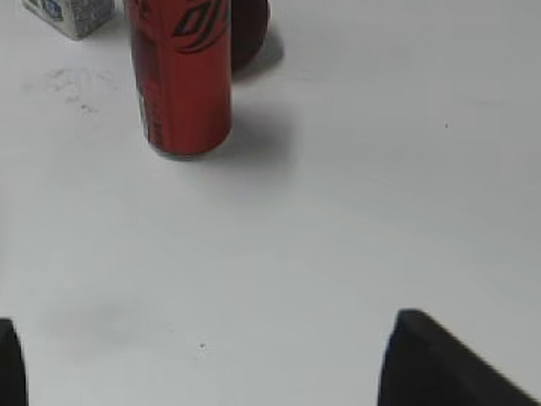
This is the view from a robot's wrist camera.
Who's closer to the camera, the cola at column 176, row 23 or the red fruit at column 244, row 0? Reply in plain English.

For the cola at column 176, row 23 versus the red fruit at column 244, row 0, closer to the camera is the cola.

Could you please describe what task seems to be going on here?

A gripper seems to be positioned over a table with a few items on it, perhaps to pick one up, though the exact task isn't clear.

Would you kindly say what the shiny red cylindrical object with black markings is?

It looks like a drink can.

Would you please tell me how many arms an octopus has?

An octopus has eight arms.

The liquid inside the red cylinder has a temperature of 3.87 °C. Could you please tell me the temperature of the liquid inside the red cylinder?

The liquid inside the red cylinder is at 3.87 °C.

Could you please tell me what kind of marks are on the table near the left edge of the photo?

Faint dark smudges.

